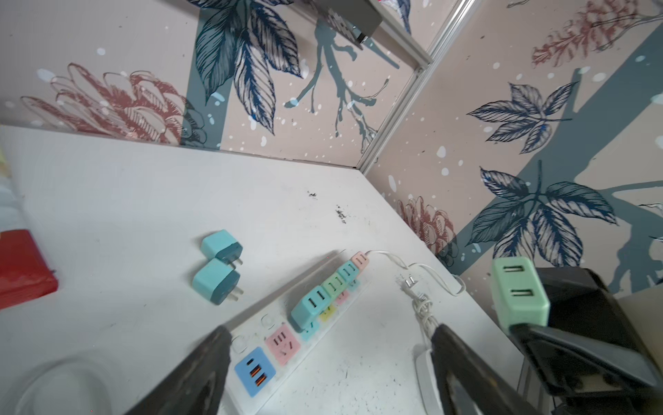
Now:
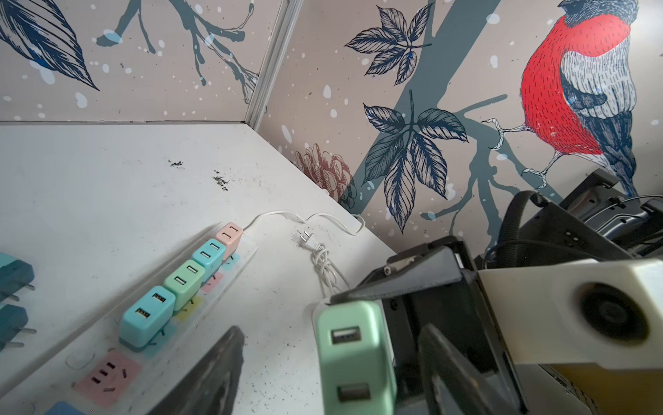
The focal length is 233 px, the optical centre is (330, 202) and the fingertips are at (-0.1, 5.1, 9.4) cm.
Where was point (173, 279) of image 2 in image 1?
[327, 284]
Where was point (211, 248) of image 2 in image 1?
[349, 268]
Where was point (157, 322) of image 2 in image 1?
[316, 314]
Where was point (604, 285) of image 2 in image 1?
out of view
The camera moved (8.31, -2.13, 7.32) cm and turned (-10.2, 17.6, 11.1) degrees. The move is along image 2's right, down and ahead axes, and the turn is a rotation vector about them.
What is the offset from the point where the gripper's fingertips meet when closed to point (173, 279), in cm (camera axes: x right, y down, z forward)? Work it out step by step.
Match in image 1: (327, 284)
Lens distortion: small
Corrected for the turn = (327, 284) rotated by (10.2, -17.6, -11.1) degrees = (267, 248)
Shift in x = 267 - 173 = 94 px
Pixels from centre = 267 - 330 = -63 px
Depth = (focal length * move right - pixels from centre * move ahead) / shift = (233 * 8.31 - (-63) * 7.32) / 94 = (1936.23 - (-461.16)) / 94 = 2397.39 / 94 = 25.5 cm
Right of the camera ~ -17.2 cm
Down from the camera ~ 7.9 cm
Offset = (right, down, depth) - fingertips = (-17.2, 7.9, 25.5) - (-0.1, 5.1, 9.4) = (-17.1, 2.8, 16.1) cm
Between the fingers? no
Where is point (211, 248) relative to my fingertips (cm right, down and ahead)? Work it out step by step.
Match in image 1: (349, 268)
Lens distortion: small
Corrected for the turn = (349, 268) rotated by (10.2, -17.6, -11.1) degrees = (286, 228)
Shift in x = 286 - 211 = 75 px
Pixels from centre = 286 - 330 = -44 px
Depth = (focal length * move right - pixels from centre * move ahead) / shift = (233 * 8.31 - (-44) * 7.32) / 75 = (1936.23 - (-322.08)) / 75 = 2258.31 / 75 = 30.1 cm
Right of the camera ~ -15.4 cm
Down from the camera ~ 5.5 cm
Offset = (right, down, depth) - fingertips = (-15.4, 5.5, 30.1) - (-0.1, 5.1, 9.4) = (-15.3, 0.4, 20.7) cm
Between the fingers? no
